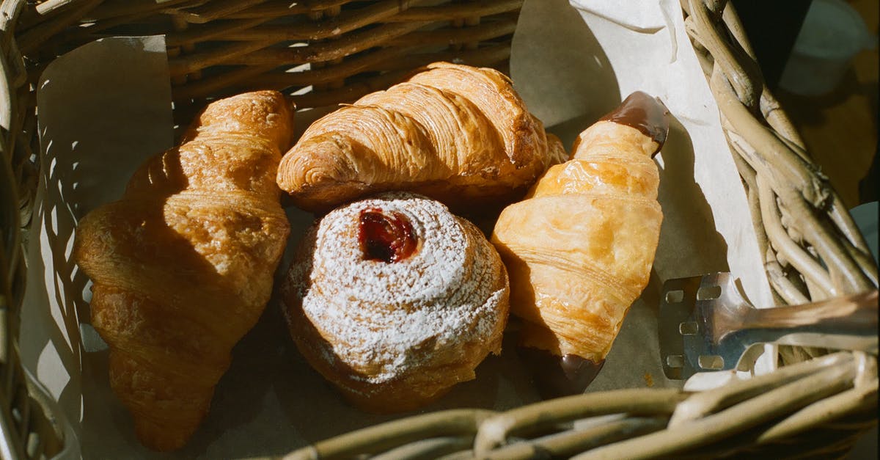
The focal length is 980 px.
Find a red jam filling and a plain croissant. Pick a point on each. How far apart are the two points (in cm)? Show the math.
Red jam filling: at (386, 235), depth ≈ 41.6 cm
Plain croissant: at (188, 263), depth ≈ 40.2 cm
Gap in the image plane ≈ 8.1 cm
Depth gap = 41.6 − 40.2 = 1.4 cm
Total distance = √(gap in the image plane² + depth gap²) = √(8.1² + 1.4²) = 8.2 cm
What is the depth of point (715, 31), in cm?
42.1
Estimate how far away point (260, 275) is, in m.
0.416
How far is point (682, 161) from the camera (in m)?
0.481
